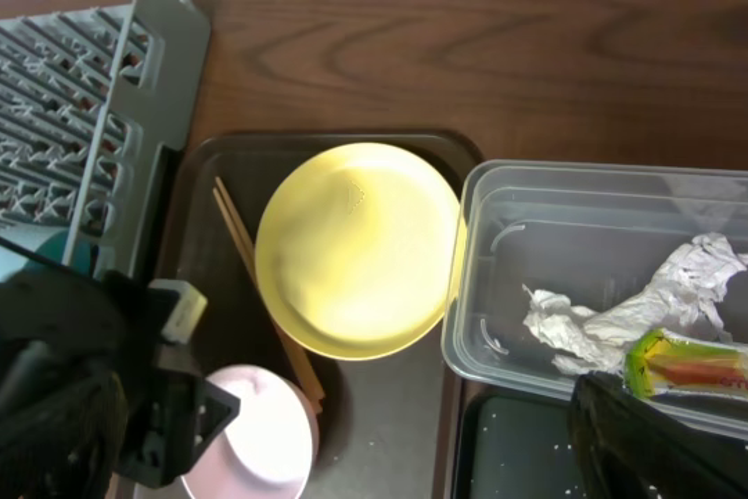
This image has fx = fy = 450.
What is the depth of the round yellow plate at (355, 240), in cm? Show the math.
Actual span ≈ 18.8 cm
Edges: (336, 356), (372, 143)
Span in pixels = sqrt((372 - 336)^2 + (356 - 143)^2) = 216 px
Depth = focal length * actual span / span in pixels = 450 * 18.8 / 216 = 39.2 cm
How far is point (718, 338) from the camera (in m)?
0.281
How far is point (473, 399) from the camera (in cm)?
34.2
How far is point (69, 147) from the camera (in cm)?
52.8
